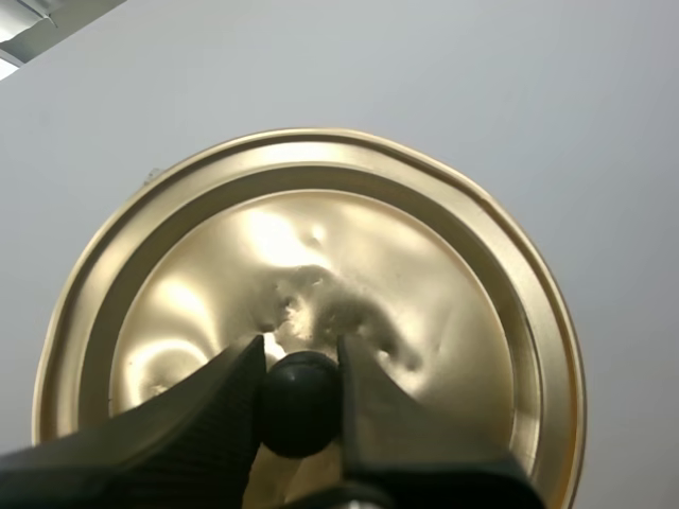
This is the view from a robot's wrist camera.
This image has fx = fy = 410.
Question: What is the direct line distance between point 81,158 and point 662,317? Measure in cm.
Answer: I'd say 42.9 cm.

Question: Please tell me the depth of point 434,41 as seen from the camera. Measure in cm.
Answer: Roughly 31.7 cm.

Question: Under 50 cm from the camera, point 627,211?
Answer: yes

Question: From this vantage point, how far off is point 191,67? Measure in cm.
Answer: Looks like 32.8 cm.

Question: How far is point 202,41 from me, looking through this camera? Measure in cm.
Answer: 33.2 cm.

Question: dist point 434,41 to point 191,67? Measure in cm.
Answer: About 19.3 cm.

